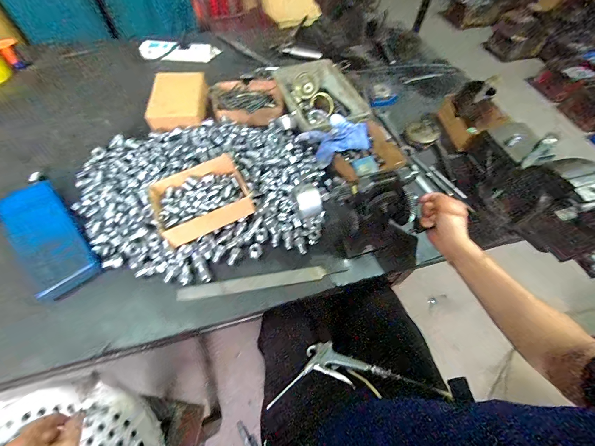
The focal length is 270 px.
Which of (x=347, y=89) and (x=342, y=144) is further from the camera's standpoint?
(x=347, y=89)

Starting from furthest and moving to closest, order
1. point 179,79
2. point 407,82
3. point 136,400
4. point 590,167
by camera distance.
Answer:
point 407,82 → point 179,79 → point 590,167 → point 136,400

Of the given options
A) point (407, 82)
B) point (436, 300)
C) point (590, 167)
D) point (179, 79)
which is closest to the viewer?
point (590, 167)

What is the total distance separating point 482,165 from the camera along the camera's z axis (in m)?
0.588

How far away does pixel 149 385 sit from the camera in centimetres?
80.8

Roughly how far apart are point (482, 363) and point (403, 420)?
74.6cm

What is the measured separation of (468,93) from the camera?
0.730m

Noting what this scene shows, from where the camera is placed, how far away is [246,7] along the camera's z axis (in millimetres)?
1720

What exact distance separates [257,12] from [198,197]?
71.82 inches

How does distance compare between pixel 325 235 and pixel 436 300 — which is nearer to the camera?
pixel 325 235

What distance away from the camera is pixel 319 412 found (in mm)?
491

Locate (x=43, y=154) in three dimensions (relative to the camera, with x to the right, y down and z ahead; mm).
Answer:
(-655, -176, 697)

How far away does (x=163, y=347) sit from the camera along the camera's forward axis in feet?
2.868

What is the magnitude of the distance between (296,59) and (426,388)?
0.974 metres

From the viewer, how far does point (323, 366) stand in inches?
21.23

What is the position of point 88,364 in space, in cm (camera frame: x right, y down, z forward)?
(-32.4, 21.9, 42.3)

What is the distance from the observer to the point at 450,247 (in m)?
0.448

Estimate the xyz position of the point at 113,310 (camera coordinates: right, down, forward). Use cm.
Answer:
(-31.7, 15.1, 46.8)

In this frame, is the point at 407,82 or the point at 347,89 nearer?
the point at 347,89

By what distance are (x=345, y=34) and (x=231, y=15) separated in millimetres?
1183

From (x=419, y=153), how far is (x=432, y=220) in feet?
0.926

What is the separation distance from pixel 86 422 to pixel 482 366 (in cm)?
116.7

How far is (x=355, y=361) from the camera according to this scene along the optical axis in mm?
545
